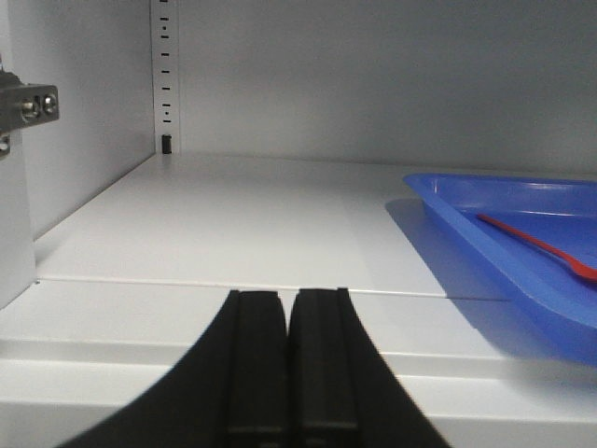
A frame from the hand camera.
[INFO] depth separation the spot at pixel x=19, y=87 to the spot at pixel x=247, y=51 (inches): 14.2
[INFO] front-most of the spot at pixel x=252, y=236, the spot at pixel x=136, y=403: spot at pixel x=136, y=403
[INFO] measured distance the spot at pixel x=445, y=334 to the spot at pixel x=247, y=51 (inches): 17.0
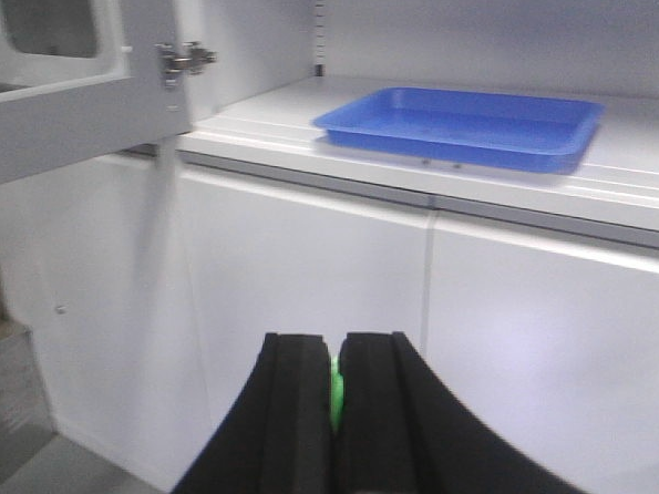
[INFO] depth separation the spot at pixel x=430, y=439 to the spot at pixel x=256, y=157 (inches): 26.2
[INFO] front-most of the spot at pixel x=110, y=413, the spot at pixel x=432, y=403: spot at pixel x=432, y=403
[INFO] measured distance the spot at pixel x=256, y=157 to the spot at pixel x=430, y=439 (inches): 27.2
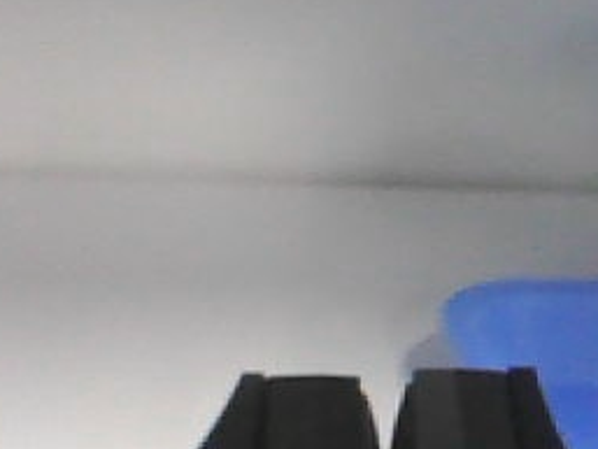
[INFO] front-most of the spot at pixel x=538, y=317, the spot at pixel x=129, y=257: spot at pixel x=538, y=317
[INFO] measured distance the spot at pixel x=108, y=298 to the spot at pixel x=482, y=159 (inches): 8.8
